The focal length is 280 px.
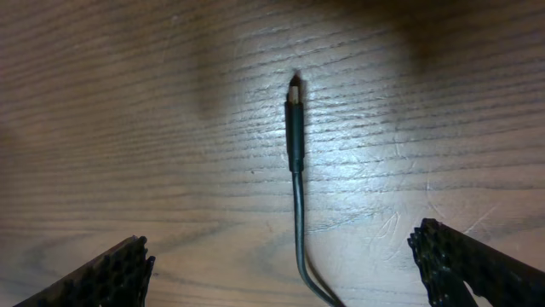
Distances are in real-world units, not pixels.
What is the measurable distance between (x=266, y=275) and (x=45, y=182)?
6.21 inches

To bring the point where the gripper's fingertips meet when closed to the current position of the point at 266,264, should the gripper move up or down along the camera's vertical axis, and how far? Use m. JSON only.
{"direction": "down", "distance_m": 0.041}

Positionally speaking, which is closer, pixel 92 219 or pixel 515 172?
pixel 515 172

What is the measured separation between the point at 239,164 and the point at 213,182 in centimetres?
2.2

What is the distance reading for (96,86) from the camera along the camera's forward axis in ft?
0.424

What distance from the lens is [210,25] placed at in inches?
4.16

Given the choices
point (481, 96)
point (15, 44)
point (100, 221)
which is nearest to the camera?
point (481, 96)

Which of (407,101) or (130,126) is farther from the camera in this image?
(130,126)

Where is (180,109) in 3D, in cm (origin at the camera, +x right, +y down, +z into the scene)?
(-4.2, -2.0, 12.9)

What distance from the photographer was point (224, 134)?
5.21 inches

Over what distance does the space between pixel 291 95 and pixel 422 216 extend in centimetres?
9.3

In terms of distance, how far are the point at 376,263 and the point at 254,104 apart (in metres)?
0.121

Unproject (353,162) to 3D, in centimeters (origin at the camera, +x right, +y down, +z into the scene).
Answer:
(3.9, 0.5, 12.9)

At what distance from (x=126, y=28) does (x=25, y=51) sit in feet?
0.180

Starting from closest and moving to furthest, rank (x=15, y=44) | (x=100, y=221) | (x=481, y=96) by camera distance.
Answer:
1. (x=481, y=96)
2. (x=15, y=44)
3. (x=100, y=221)

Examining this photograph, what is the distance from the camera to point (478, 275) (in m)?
0.067

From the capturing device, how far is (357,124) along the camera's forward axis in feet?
0.388

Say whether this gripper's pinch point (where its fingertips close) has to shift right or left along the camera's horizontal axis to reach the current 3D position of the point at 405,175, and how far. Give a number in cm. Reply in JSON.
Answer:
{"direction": "right", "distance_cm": 6.4}

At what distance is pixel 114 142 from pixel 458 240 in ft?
0.512

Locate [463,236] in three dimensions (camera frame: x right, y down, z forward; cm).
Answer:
(5.7, 2.5, 8.0)

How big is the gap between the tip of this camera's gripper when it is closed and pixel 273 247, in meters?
0.083

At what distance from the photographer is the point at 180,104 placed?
0.127m

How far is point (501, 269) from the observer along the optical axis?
0.063 metres

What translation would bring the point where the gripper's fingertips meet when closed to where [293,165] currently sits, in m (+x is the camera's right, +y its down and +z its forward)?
(0.011, -0.029, 0.033)

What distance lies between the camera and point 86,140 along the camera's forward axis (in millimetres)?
150

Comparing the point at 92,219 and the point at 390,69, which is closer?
the point at 390,69

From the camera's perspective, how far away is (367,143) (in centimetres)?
12.3
